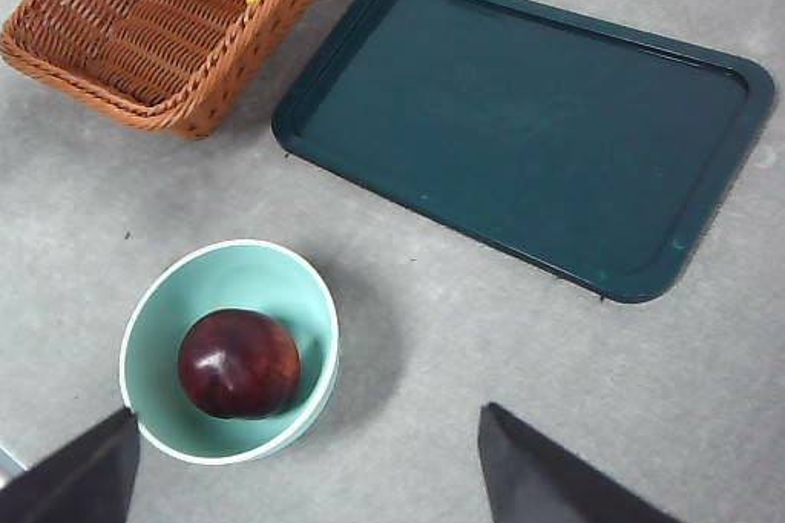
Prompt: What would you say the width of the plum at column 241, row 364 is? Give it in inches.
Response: That'd be about 2.6 inches.

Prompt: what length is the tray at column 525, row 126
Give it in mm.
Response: It's 271 millimeters long.

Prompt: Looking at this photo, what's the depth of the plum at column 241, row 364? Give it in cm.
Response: It's roughly 34.5 centimeters from the lens.

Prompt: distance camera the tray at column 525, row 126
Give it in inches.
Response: 16.4 inches.

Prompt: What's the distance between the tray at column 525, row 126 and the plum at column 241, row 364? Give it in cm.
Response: Close to 22.3 centimeters.

